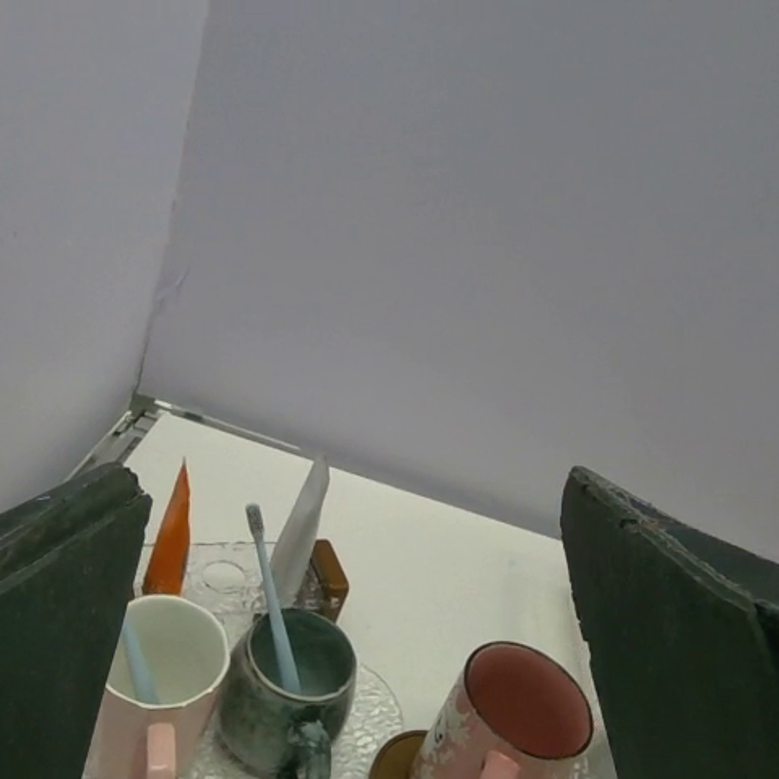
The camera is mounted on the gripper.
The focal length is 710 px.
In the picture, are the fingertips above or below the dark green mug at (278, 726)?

The fingertips appear above the dark green mug at (278, 726) in the picture.

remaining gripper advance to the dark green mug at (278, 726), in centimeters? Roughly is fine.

4 cm along the approach axis.

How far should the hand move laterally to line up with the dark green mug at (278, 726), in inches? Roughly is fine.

It's 2 in left.

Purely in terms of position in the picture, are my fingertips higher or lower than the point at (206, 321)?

In the picture, the fingertips appear lower than the point at (206, 321).

